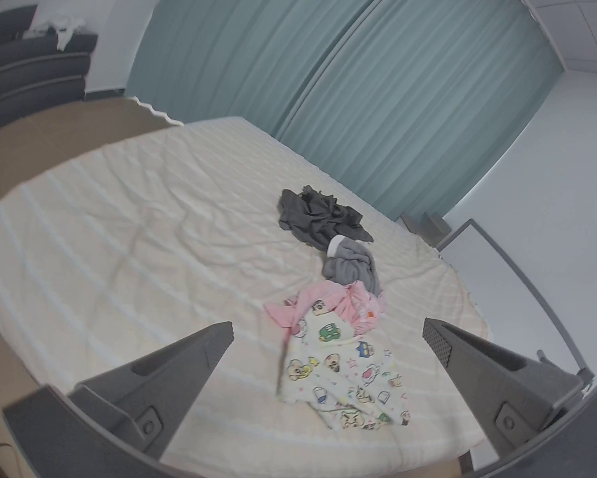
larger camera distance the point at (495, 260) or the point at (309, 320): The point at (495, 260).
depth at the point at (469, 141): 1234 millimetres.
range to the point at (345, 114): 1315 millimetres.
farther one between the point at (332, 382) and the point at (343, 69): The point at (343, 69).
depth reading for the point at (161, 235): 399 millimetres.
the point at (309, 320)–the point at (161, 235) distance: 355 millimetres.
